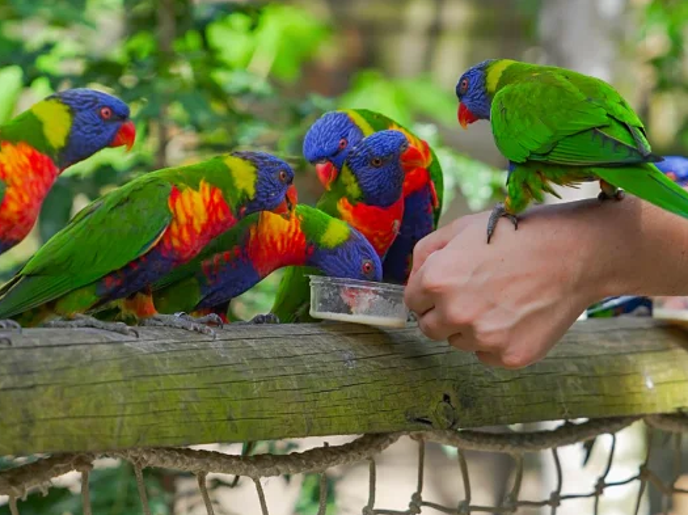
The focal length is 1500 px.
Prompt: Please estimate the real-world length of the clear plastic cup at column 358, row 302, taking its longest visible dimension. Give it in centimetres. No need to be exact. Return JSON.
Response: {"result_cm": 6}

